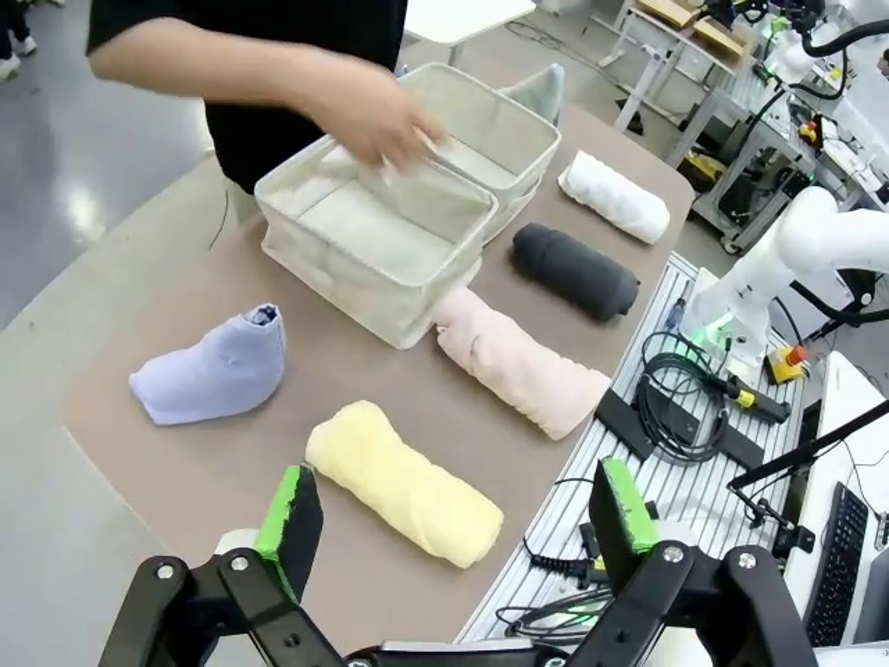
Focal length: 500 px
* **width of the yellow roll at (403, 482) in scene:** 85 mm
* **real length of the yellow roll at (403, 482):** 230 mm
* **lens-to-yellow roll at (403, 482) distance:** 528 mm
